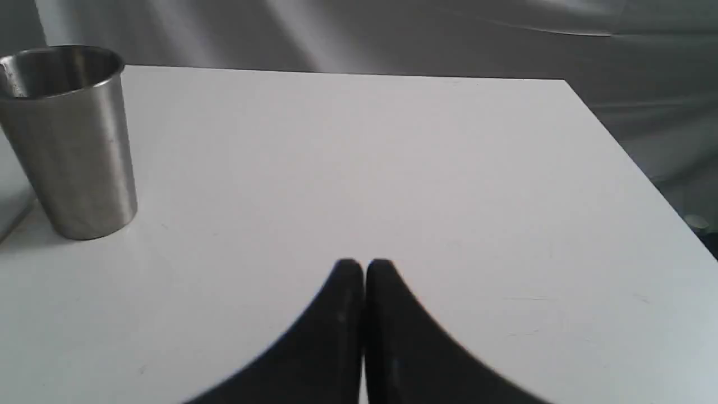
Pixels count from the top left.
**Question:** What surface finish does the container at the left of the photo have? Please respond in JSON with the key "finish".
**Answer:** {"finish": "brushed metallic"}

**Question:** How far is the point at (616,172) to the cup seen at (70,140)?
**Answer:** 49.3cm.

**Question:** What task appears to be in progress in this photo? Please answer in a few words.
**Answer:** Unclear; the gripper holds nothing visible.

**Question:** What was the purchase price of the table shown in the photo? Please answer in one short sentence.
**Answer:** The price of the table cannot be determined from the photo.

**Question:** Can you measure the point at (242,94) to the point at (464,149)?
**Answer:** 26.8cm.

